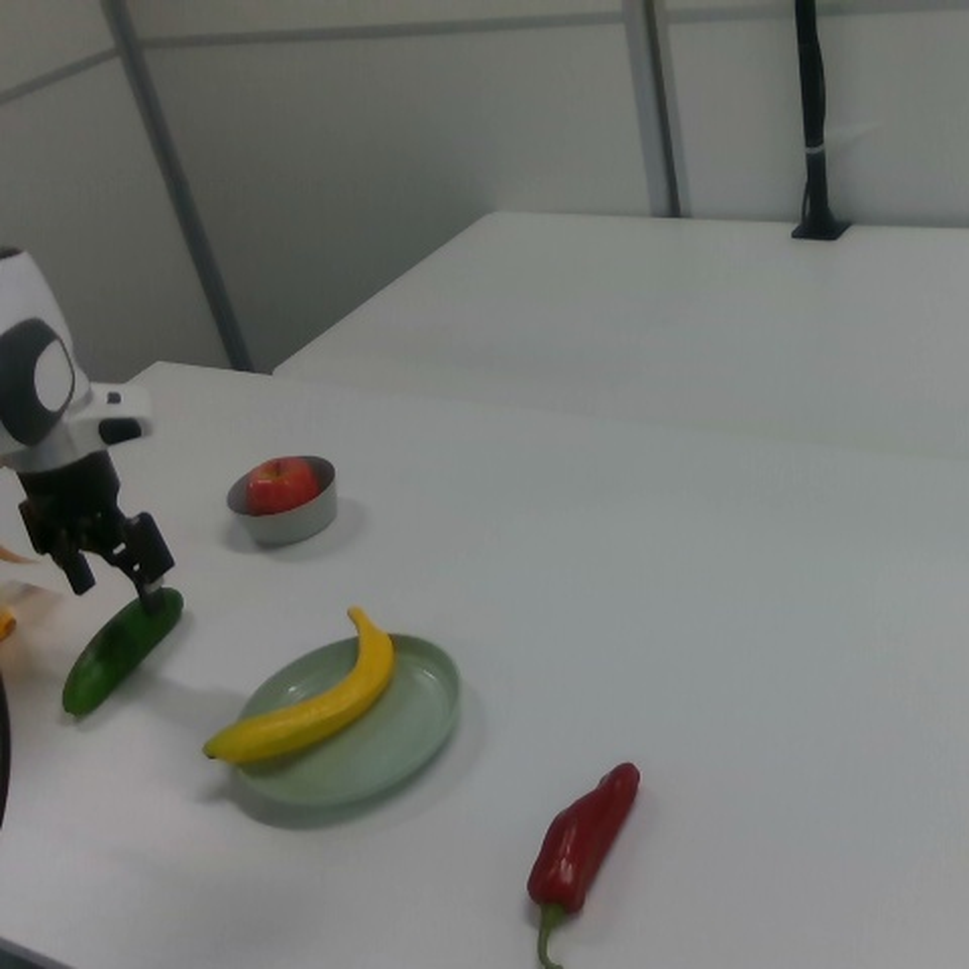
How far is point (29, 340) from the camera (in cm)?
93.5
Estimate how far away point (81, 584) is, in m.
1.173
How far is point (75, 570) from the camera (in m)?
1.164
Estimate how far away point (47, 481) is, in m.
1.047
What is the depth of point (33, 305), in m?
0.975
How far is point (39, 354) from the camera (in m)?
0.932
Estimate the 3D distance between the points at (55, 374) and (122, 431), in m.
0.106
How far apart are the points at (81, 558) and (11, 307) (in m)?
0.306
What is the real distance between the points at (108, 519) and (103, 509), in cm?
1.0
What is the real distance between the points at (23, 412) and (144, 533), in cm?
19.7
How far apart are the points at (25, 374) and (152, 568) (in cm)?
24.0
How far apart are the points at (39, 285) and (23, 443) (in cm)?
14.1
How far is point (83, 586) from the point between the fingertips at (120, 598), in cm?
4.3
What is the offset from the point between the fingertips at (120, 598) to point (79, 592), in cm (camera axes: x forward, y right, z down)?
0.9, -4.3, -0.5
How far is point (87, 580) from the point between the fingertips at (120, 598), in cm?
4.4
